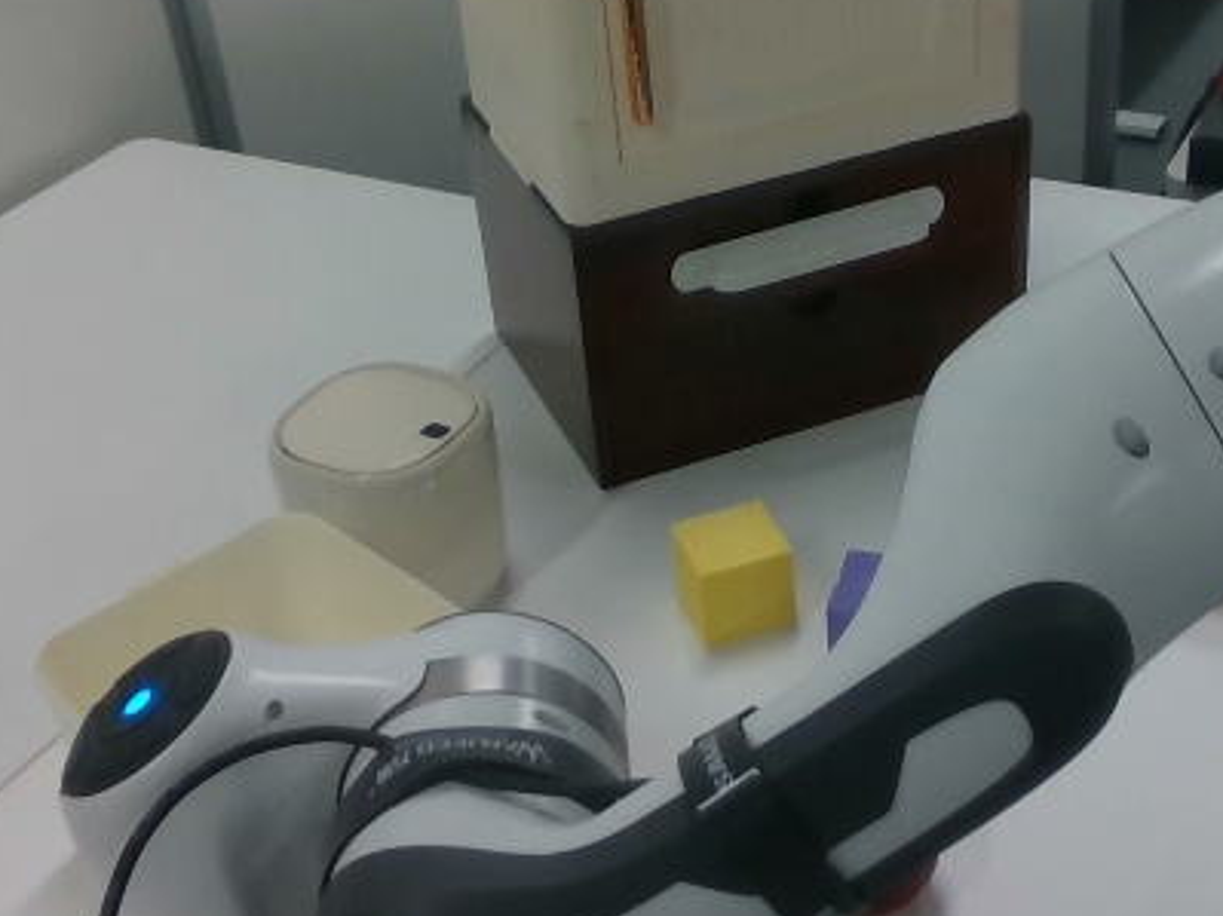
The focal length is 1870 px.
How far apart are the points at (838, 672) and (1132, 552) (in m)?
0.088
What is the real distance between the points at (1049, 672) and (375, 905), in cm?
19.7
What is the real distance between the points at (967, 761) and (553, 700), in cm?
14.6
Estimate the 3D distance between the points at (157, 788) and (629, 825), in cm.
15.6
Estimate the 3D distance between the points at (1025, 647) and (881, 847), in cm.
6.9
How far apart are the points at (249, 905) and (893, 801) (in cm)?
21.7
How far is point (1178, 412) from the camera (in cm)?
51.7
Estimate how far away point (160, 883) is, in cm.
58.3
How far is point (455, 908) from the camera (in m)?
0.510
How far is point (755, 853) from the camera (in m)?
0.505
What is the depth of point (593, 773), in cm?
57.6
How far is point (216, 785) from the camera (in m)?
0.577
